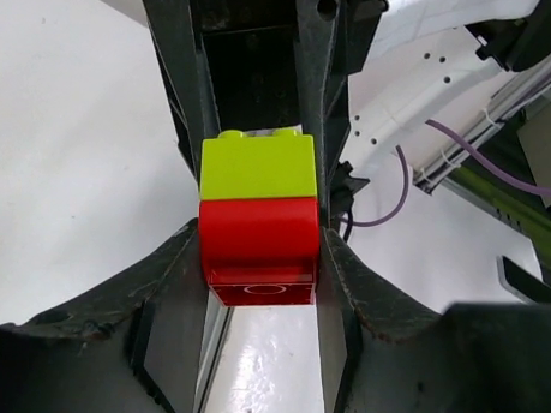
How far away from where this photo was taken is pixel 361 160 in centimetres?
53.9

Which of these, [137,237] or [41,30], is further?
[41,30]

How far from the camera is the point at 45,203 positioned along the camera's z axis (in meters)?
0.504

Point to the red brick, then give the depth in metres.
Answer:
[258,238], 0.128 metres

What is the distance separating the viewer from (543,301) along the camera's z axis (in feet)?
2.851

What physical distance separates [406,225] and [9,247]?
598mm

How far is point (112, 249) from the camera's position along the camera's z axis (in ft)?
1.686

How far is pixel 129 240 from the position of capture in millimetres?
530

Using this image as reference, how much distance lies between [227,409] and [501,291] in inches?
22.85

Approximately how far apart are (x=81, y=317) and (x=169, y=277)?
2.5 centimetres

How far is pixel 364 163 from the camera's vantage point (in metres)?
0.542

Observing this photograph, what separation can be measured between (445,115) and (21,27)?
2.258 feet

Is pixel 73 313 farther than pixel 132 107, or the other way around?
pixel 132 107

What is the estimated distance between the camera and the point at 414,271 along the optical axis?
75.0 centimetres

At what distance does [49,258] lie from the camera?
474 mm

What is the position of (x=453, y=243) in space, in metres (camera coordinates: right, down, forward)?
(0.322, 0.066, 0.852)

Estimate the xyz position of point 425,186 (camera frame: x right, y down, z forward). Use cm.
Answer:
(29.2, -3.9, 91.4)

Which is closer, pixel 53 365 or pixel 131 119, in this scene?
pixel 53 365
